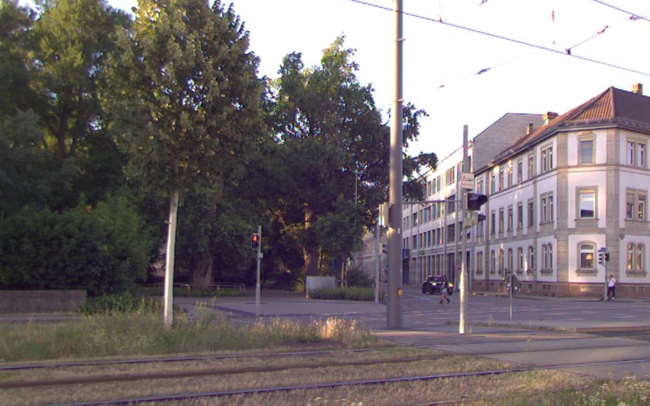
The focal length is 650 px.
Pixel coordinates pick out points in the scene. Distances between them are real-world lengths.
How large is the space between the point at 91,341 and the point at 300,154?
34380 mm

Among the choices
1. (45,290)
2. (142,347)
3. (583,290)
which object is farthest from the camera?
(583,290)

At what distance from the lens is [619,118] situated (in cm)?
4695

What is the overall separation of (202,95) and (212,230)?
2560cm

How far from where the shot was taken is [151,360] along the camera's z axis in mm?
9493

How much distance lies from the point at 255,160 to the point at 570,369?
121ft

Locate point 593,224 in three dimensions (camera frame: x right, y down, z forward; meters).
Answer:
(19.60, 1.50, 46.55)

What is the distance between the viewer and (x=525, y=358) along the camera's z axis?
971 cm

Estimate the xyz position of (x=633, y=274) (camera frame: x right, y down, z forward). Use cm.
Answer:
(2295, 511, 4701)

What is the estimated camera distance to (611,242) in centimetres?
4583

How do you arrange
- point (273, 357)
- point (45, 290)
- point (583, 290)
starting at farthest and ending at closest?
point (583, 290) → point (45, 290) → point (273, 357)

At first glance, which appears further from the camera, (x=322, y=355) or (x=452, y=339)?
(x=452, y=339)

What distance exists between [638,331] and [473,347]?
623cm

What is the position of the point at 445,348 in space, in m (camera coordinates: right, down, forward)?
(2.03, 2.35, 10.76)

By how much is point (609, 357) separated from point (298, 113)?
4250cm

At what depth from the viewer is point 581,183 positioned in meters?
47.3

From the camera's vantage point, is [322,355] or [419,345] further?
[419,345]

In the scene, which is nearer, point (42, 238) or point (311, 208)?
point (42, 238)

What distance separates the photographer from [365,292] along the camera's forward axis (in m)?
37.5

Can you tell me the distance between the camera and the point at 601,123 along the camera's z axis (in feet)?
153

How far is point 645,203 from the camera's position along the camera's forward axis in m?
48.1

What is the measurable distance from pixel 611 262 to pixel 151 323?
137 ft

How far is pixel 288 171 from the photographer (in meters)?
50.1
